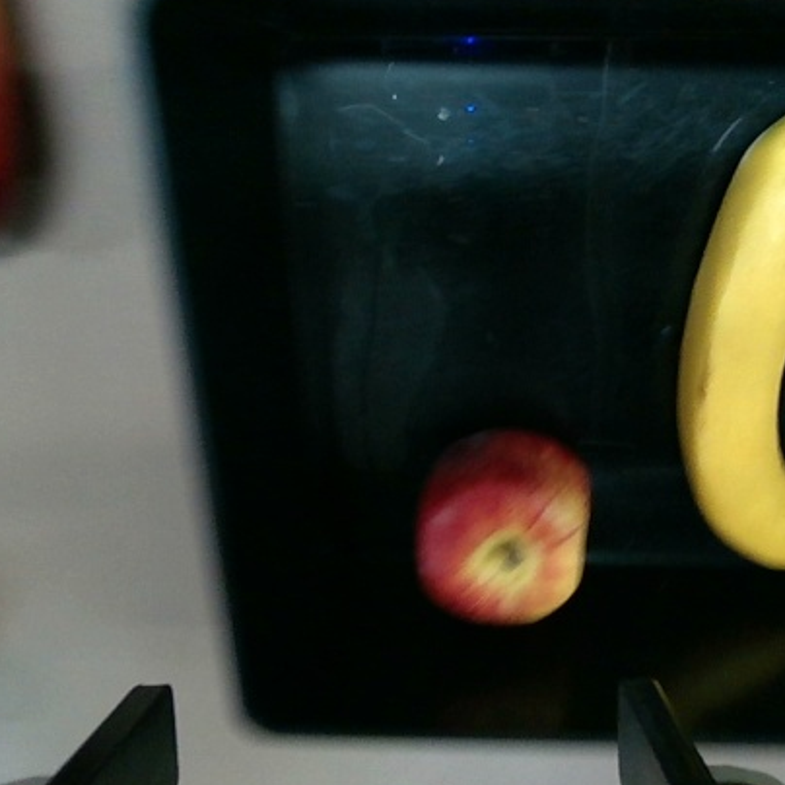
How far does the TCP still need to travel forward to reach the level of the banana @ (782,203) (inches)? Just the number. 3.9
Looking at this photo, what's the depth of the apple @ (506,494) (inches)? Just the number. 10.8
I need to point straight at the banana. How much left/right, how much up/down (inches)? right: 4.8, up: 4.9
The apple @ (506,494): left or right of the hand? right
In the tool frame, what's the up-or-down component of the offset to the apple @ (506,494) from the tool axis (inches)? up: 0.9
